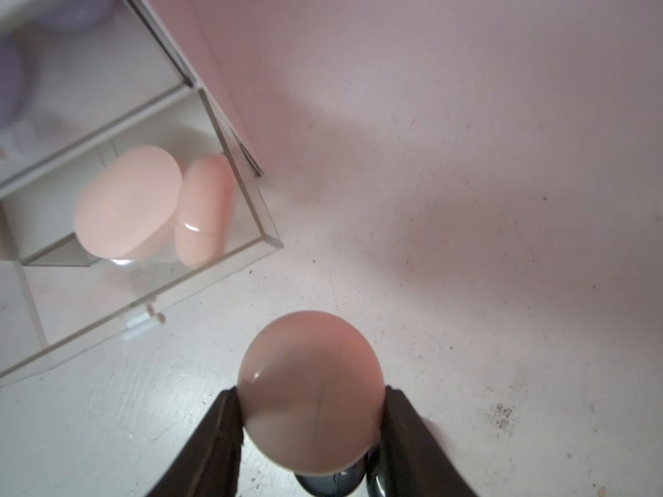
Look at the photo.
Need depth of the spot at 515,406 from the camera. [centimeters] approx. 19.0 cm
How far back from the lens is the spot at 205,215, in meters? approx. 0.114 m
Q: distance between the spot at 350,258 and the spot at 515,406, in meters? approx. 0.142 m
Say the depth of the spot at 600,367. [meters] approx. 0.192 m
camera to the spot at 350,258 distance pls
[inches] approx. 7.9 in
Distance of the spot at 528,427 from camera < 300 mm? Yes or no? yes
